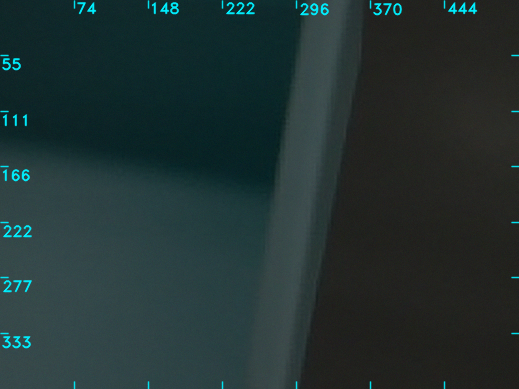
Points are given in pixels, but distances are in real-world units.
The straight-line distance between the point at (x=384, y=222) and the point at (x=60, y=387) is 1.18 m.
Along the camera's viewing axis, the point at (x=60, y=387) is 0.20 m out.
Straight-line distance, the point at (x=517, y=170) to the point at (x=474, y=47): 0.21 m.
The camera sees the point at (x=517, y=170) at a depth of 1.38 m.
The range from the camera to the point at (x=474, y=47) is 1.45 m.
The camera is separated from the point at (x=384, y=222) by 1.36 m.
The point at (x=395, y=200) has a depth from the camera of 1.37 m.
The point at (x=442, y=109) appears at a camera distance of 1.42 m.
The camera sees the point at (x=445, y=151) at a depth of 1.39 m.
